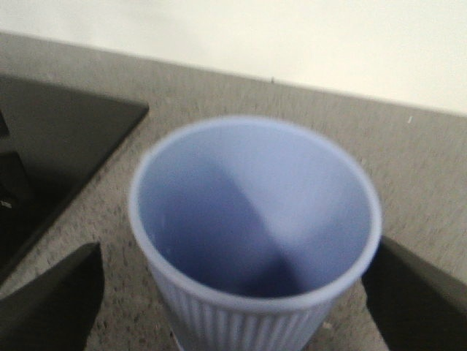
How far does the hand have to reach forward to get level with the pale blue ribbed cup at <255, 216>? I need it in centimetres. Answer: 3 centimetres.
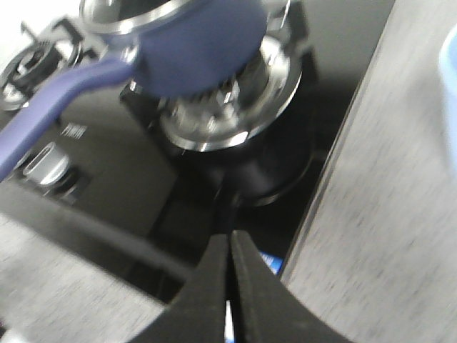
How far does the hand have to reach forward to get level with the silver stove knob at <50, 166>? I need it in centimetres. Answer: 31 centimetres.
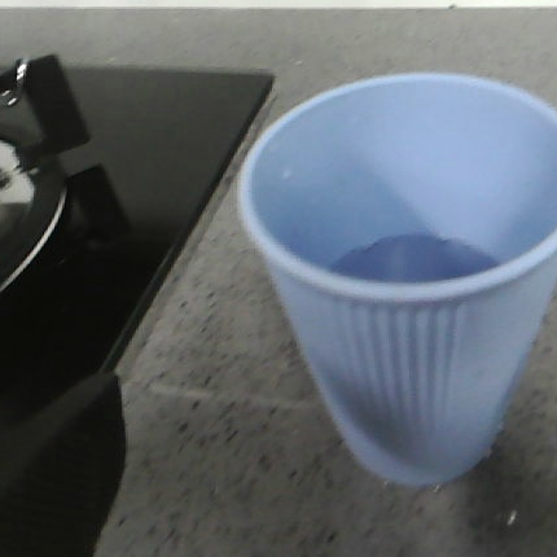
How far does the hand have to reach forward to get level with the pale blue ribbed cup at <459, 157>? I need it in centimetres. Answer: 9 centimetres.
